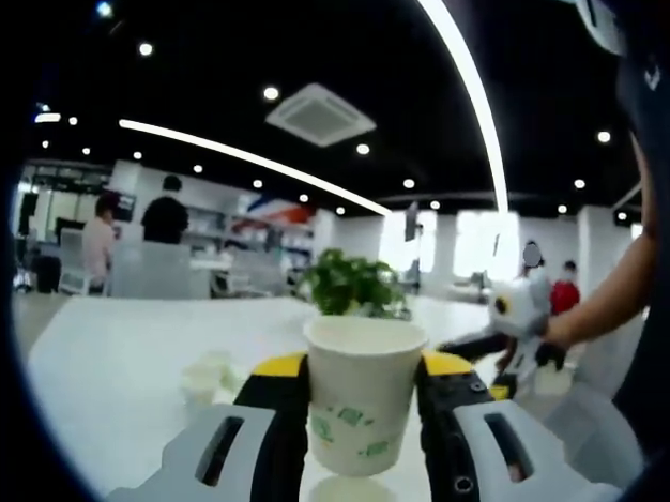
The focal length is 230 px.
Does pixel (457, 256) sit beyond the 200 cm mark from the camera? yes
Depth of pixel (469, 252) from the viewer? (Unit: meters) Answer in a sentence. The estimated depth of pixel (469, 252) from the camera is 4.666 m.
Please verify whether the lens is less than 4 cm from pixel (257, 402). no
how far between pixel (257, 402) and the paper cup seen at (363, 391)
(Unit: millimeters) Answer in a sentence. As the crow flies, pixel (257, 402) to the paper cup seen at (363, 391) is 41 mm.
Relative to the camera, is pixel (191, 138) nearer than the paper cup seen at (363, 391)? no
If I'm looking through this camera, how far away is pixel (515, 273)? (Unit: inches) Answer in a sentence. Relative to the camera, pixel (515, 273) sits at a depth of 151.3 in.
